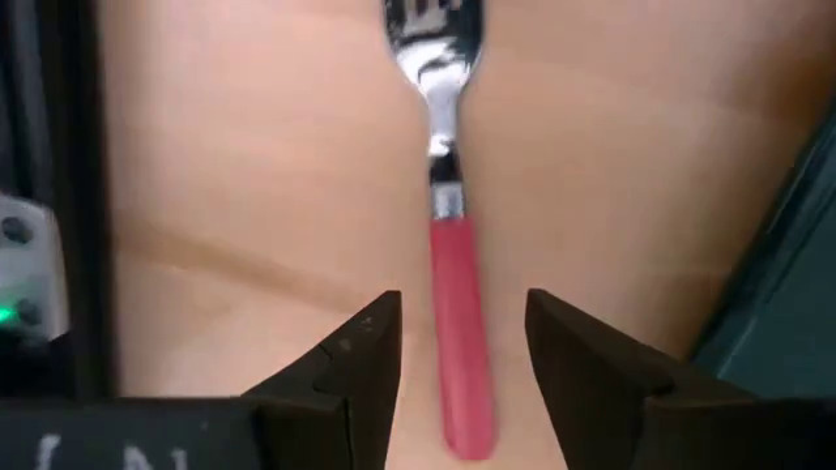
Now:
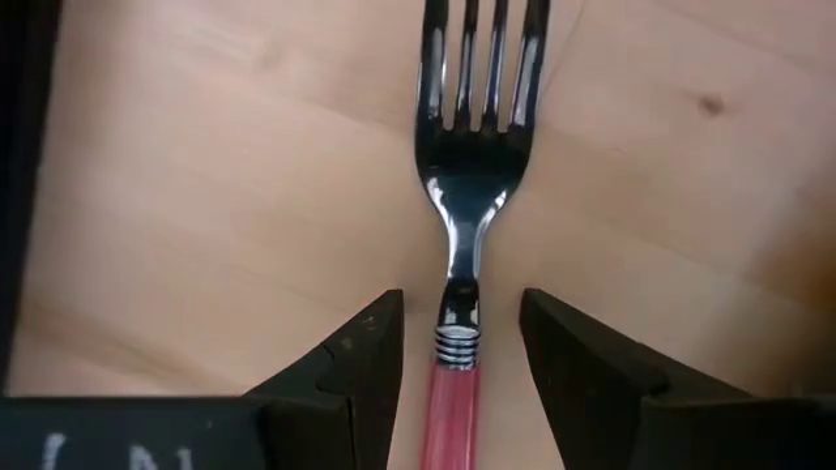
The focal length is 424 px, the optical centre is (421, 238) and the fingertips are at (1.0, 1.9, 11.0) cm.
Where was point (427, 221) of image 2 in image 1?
[408, 100]
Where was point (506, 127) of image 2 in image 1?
[458, 6]
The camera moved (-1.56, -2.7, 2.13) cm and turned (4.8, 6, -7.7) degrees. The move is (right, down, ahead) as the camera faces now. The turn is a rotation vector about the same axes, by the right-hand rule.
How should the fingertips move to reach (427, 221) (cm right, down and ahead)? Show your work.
Match in image 1: (408, 100)
Lens distortion: small
Corrected for the turn = (408, 100) rotated by (-4.8, -6, 7.7) degrees = (380, 134)
Shift in y = 134 - 221 = -87 px
Pixels from centre = 134 - 238 = -104 px
Depth = (focal length * move down - pixels from centre * move ahead) / shift = (424 * (-2.7) - (-104) * 2.13) / (-87) = (-1144.8 - (-221.52)) / (-87) = -923.28 / (-87) = 10.6 cm
Right of the camera = (x - centre x) * depth / focal length = (427 - 421) * 10.6 / 424 = 0.1 cm
Down from the camera = (y - centre y) * depth / focal length = (221 - 238) * 10.6 / 424 = -0.4 cm
From the fingertips = (right, down, depth) - fingertips = (0.1, -0.4, 10.6) - (1.0, 1.9, 11.0) = (-0.9, -2.3, -0.4) cm
Would closing now pinch that exact spot? no
